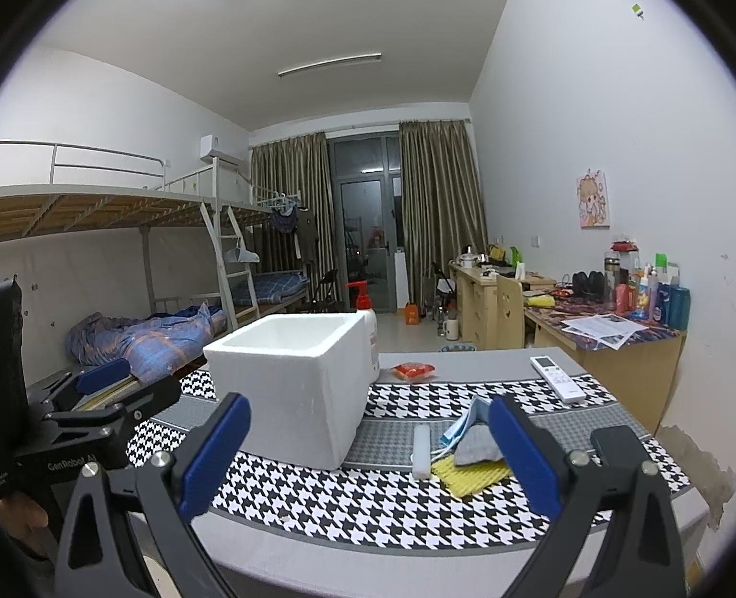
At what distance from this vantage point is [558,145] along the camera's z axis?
1.432 m

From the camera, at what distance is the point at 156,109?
2.050m

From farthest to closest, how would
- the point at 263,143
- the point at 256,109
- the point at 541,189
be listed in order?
the point at 263,143 → the point at 256,109 → the point at 541,189

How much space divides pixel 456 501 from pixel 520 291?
3.280ft

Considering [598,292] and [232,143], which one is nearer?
[598,292]

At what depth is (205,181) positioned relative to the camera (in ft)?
10.127

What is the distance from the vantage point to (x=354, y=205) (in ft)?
13.689

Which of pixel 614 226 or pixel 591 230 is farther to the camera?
pixel 591 230

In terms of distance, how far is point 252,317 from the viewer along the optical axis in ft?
7.848

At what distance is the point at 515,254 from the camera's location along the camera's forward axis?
8.244 ft

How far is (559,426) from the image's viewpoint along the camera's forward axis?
1.133 feet

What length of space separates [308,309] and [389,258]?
4.726 feet

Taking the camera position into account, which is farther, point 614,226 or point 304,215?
point 304,215

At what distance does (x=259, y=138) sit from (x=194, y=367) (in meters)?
3.768

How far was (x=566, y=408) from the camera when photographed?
38.3 centimetres

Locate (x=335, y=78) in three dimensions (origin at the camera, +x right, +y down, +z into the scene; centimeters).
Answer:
(-39.4, -271.9, 286.4)

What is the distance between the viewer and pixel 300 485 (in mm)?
297

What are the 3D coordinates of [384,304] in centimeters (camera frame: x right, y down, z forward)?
(24.0, 7.8, 434.5)

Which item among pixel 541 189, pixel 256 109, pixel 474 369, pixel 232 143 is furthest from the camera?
pixel 232 143

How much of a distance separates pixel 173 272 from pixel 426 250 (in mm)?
3151

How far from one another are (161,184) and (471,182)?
3730 mm

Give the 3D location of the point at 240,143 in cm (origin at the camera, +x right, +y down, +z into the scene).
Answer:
(-196.3, -243.3, 378.8)

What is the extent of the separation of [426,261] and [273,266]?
7.328ft
